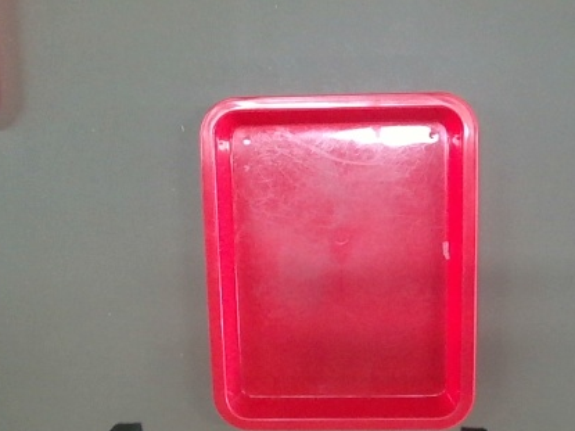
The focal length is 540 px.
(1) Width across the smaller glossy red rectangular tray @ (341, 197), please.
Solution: My estimate is 10.4in.
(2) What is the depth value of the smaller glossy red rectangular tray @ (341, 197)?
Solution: It's about 21.5in away.
